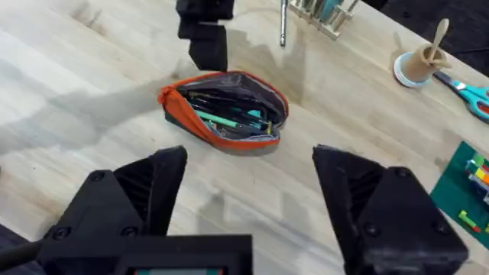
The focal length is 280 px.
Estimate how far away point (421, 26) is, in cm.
180.2
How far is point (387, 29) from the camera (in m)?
0.650
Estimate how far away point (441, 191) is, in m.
0.572
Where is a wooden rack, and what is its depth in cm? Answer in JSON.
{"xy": [321, 14], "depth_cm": 57.7}
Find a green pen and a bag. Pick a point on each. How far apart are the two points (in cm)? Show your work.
Green pen: pixel (228, 121), depth ≈ 50.5 cm
Bag: pixel (221, 137), depth ≈ 47.6 cm
Gap in the image plane ≈ 3.0 cm
Depth gap = 50.5 - 47.6 = 2.9 cm
Straight-line distance = √(gap in the image plane² + depth gap²) = √(3.0² + 2.9²) = 4.2 cm
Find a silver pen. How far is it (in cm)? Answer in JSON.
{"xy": [283, 22], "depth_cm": 60.8}
